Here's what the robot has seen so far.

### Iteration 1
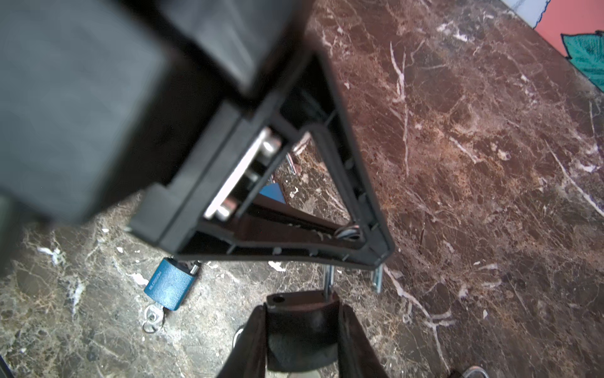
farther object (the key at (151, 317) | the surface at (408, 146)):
the surface at (408, 146)
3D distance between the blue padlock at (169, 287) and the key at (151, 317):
4 cm
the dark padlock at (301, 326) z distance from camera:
9 cm
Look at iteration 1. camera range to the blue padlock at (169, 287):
21 cm
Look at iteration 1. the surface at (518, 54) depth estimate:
29 cm

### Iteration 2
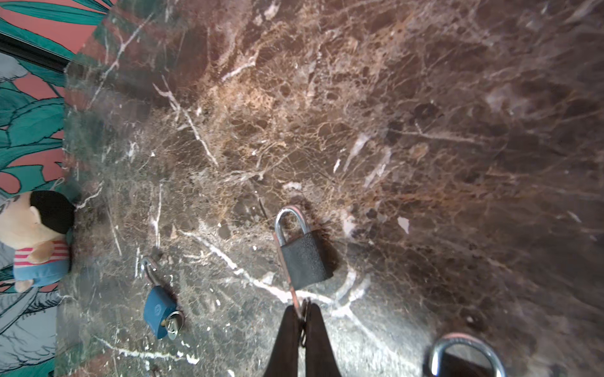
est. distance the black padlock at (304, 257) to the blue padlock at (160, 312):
19 cm
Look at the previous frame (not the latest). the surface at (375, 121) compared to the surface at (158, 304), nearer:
the surface at (158, 304)
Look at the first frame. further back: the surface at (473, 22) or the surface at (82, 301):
the surface at (473, 22)
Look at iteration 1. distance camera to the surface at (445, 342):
22 cm
